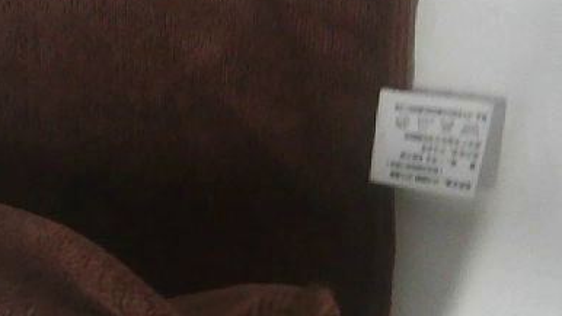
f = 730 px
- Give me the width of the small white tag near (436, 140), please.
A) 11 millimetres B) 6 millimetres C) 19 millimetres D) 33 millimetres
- D
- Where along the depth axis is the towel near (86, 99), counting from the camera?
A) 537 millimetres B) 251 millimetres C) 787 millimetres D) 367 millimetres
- B
